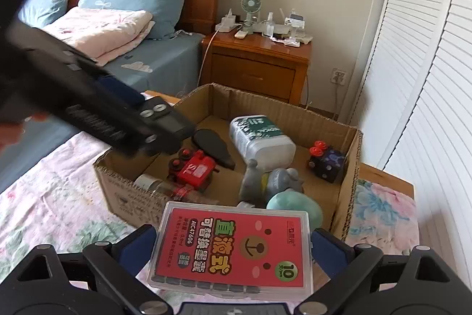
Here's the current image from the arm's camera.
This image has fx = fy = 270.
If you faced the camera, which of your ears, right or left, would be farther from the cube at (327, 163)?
right

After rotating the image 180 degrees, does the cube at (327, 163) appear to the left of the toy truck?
yes

